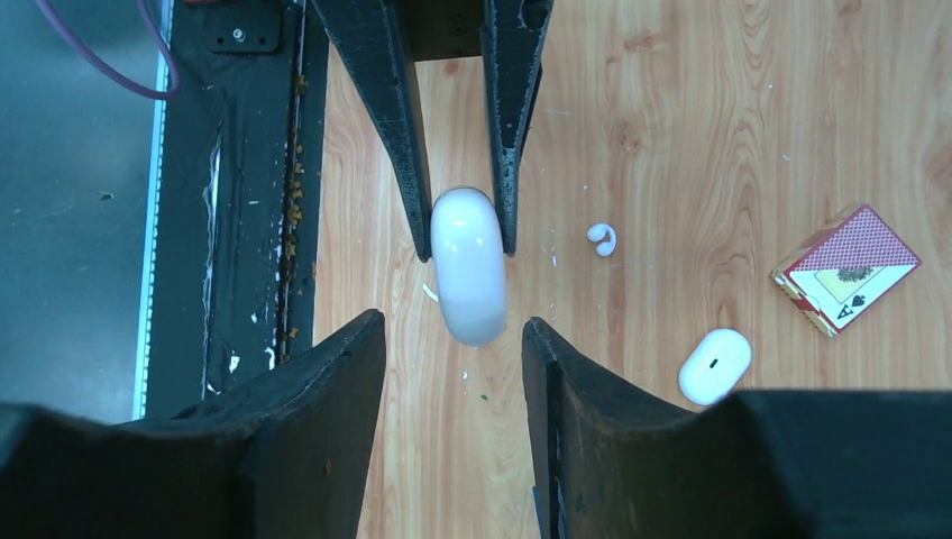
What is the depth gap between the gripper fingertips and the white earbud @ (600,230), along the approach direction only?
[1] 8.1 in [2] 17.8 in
1
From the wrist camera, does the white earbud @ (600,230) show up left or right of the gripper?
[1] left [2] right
2
